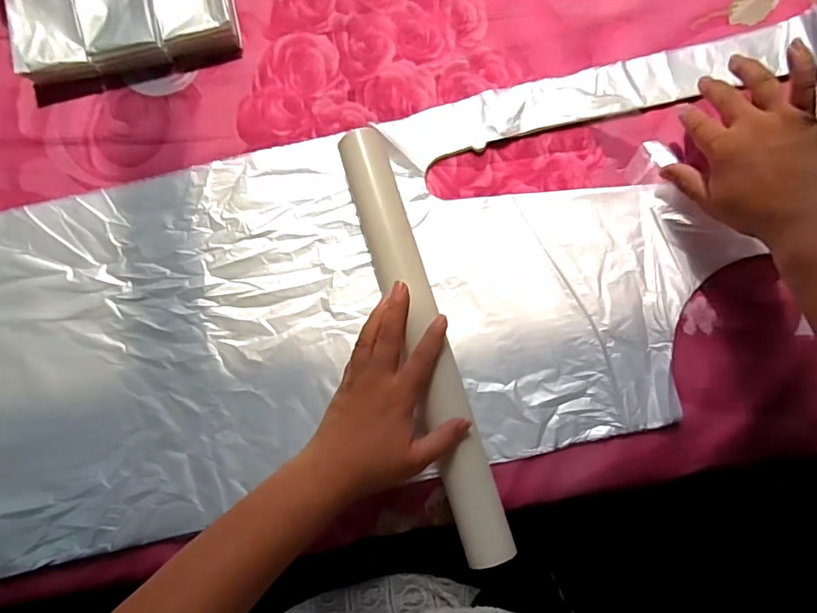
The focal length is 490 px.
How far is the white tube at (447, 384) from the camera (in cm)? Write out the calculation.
Endpoints: (356, 131), (495, 566)
True size ≈ 36.5 cm
Size in pixels = √((495 − 356)² + (566 − 131)²) = 457 px
Distance = focal length × true size ÷ size in pixels = 490 × 36.5 ÷ 457 = 39.1 cm
